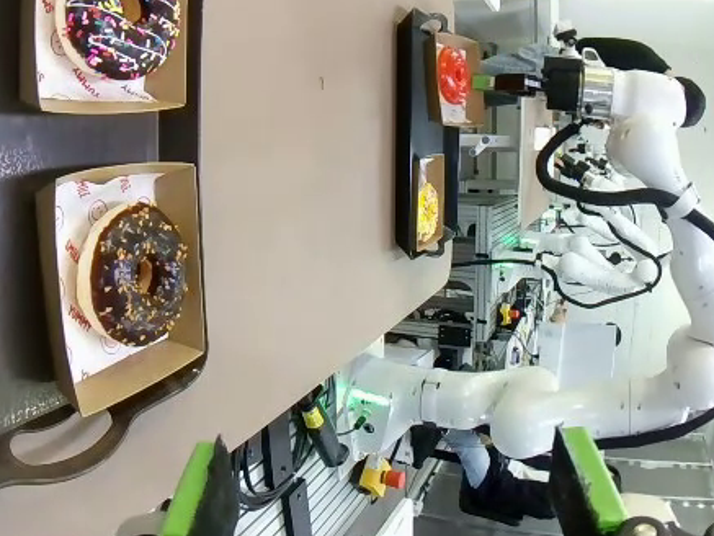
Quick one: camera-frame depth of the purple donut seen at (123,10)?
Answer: 0.317m.
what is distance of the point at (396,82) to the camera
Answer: 0.847m.
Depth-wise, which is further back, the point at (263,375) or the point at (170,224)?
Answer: The point at (263,375).
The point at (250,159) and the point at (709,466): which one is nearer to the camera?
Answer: The point at (250,159).
